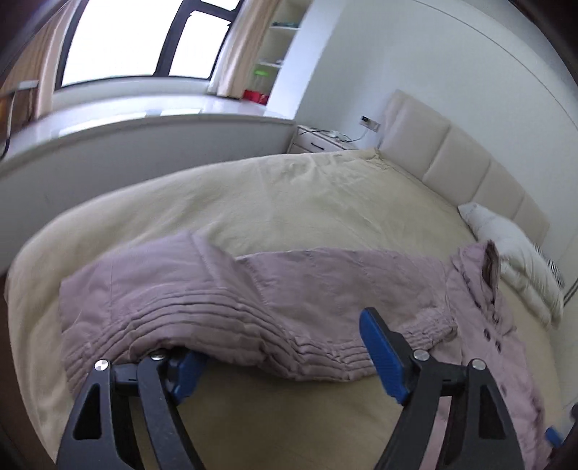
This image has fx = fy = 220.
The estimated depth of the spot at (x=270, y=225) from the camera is 287 millimetres.
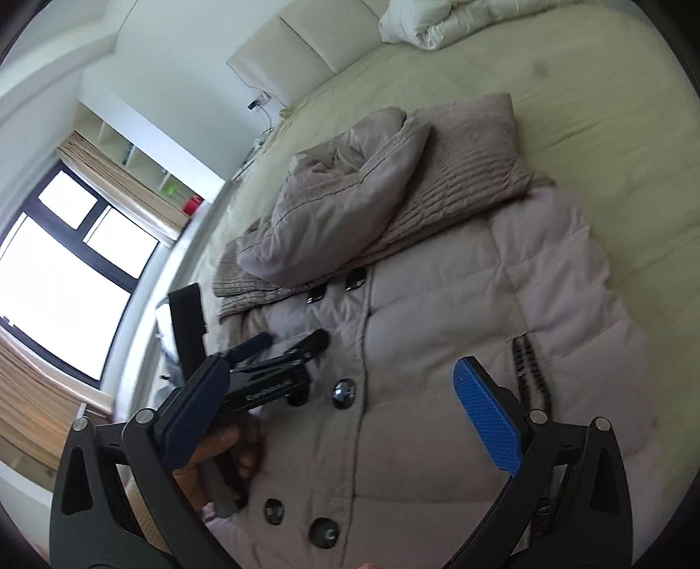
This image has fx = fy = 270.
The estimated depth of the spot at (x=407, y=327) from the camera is 237 millimetres.
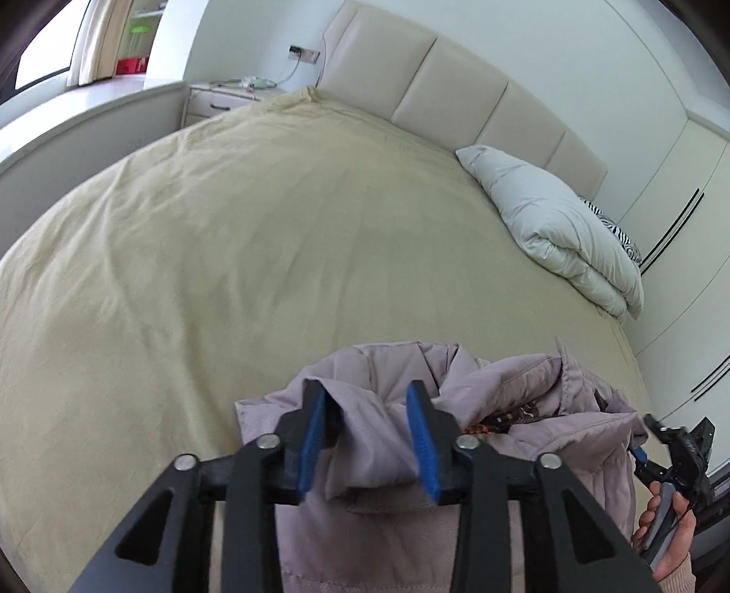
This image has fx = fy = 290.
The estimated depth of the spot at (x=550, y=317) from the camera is 561 millimetres.
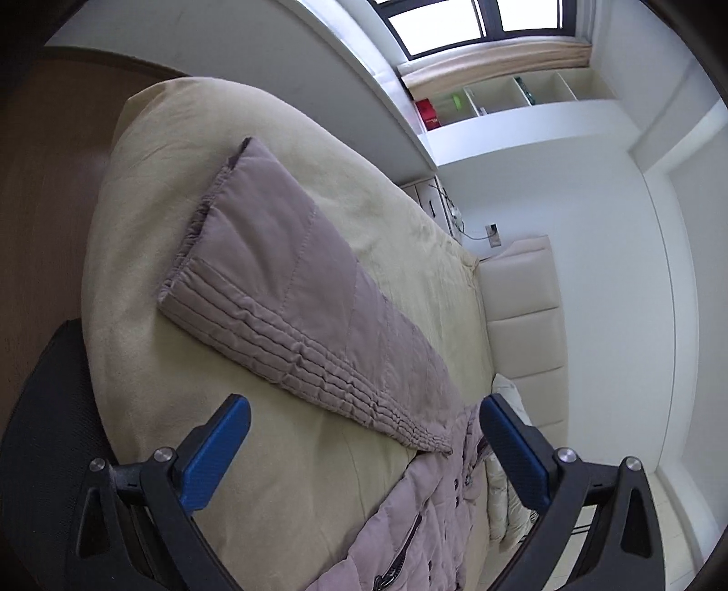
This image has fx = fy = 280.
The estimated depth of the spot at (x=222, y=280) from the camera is 119 millimetres.
